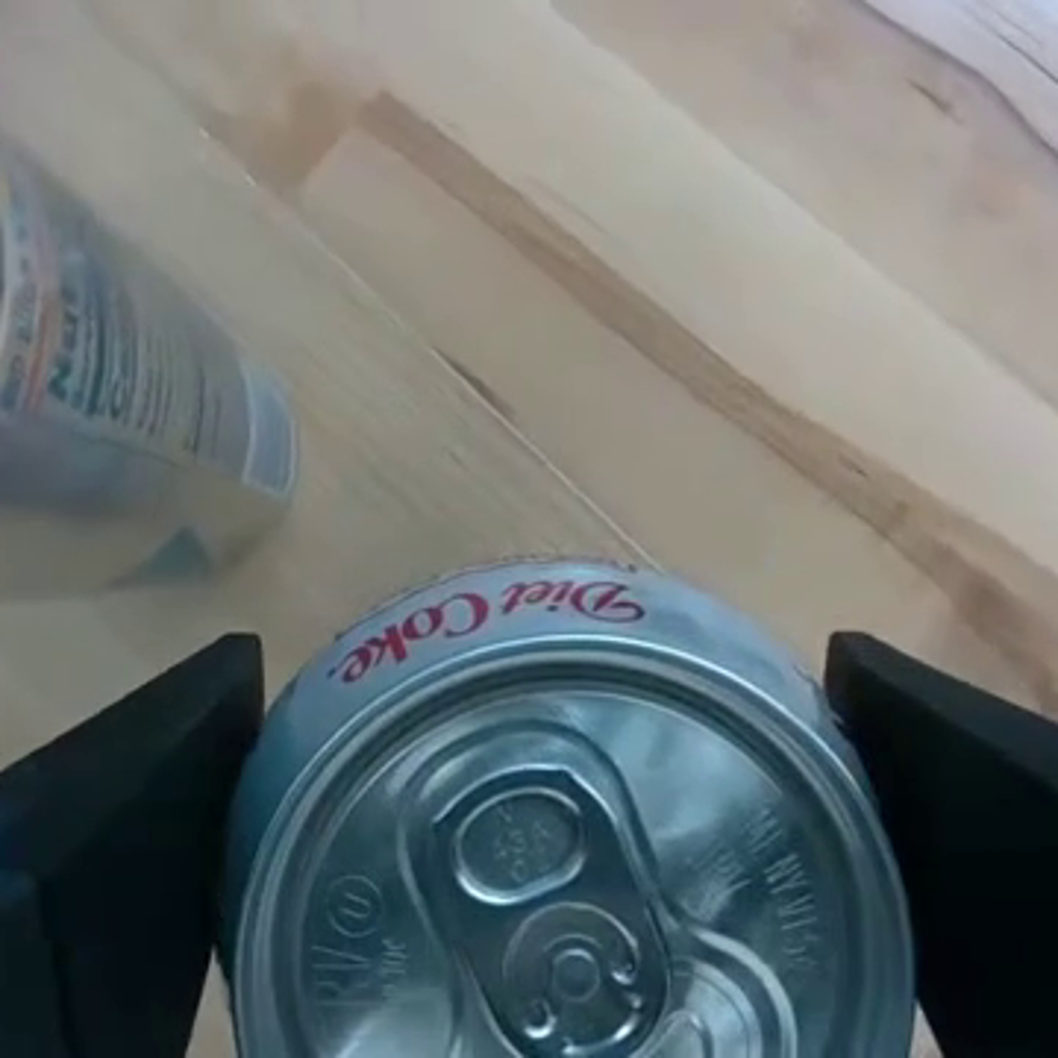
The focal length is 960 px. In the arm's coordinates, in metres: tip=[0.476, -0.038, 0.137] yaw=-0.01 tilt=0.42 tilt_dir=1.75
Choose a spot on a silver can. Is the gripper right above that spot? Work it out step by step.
Silver can: pixel (565, 862)
Going straight down, the gripper lands at: (564, 693)
Error right in the picture ≈ 0.000 m
Error up in the picture ≈ -0.011 m
Picture right, in the arm's axes = (cos(yaw), sin(yaw)) = (cos(-0.01), sin(-0.01)) = (1.000, -0.010)
Picture up, in the arm's axes = (-sin(yaw), cos(yaw)) = (0.010, 1.000)
Move = error right · picture right + error up · picture up = 0.000 · (1.000, -0.010) + (-0.011) · (0.010, 1.000) = (0.000, -0.011) m
Target = tip + move = (0.476, -0.038) + (0.000, -0.011) = (0.476, -0.049) m
Length of the move = √(0.000² + (-0.011)²) = 0.011 m
Lined up (within 0.02 m)? 0.011 < 0.02, so yes
